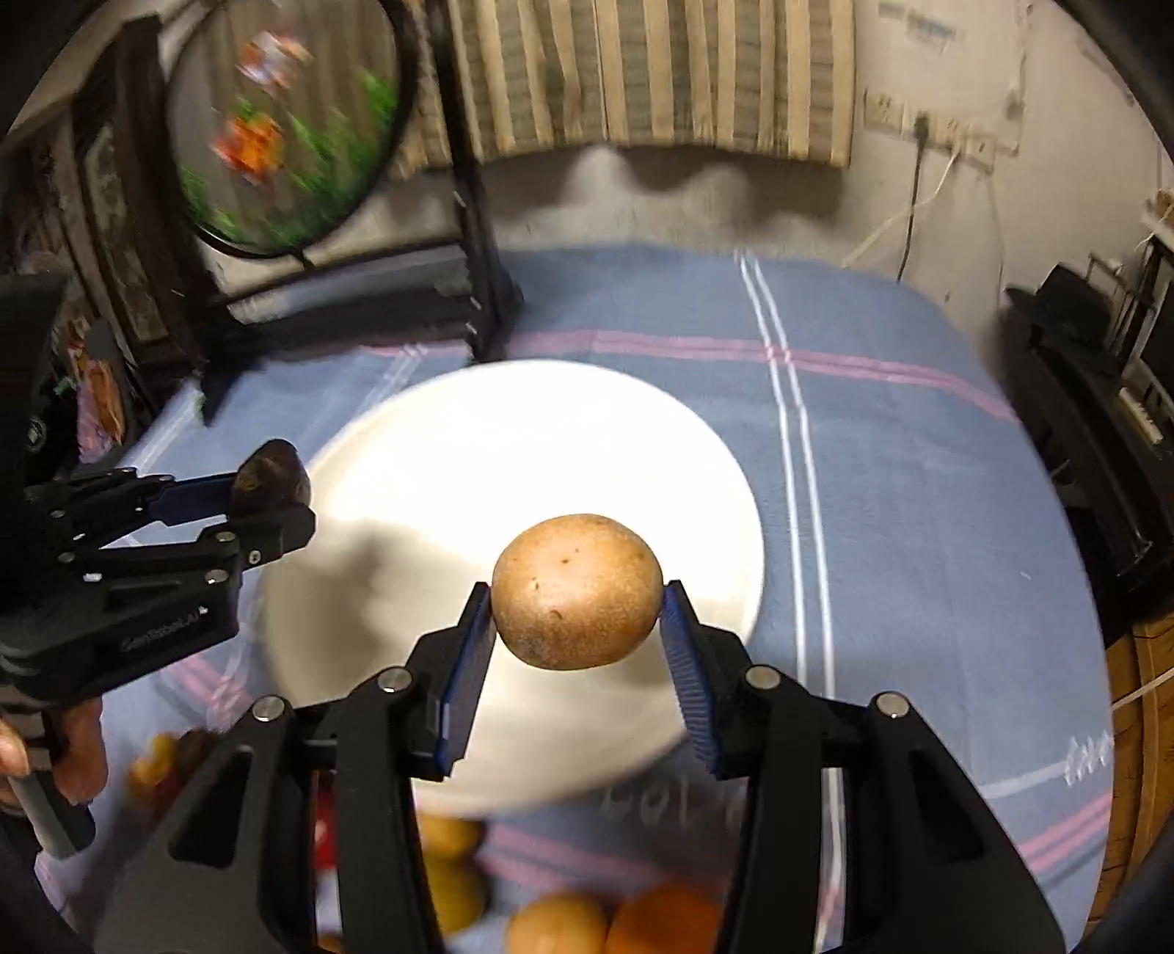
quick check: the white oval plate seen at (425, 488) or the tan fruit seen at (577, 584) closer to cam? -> tan fruit
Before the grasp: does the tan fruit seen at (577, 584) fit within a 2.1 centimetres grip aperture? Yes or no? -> no
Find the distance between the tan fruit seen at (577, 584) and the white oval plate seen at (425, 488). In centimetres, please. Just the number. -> 18.2
